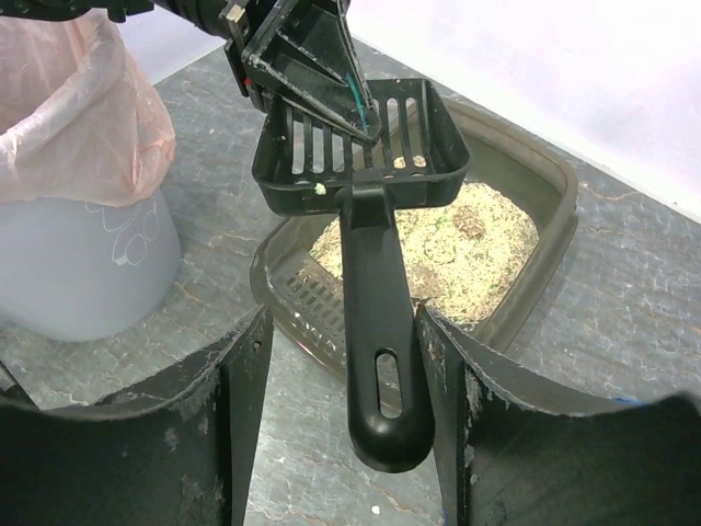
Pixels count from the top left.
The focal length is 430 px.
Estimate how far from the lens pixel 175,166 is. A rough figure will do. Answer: around 59 centimetres
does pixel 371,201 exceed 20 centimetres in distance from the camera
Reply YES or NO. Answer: NO
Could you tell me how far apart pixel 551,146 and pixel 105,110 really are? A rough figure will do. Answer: around 59 centimetres
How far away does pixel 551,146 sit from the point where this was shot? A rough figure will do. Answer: around 64 centimetres
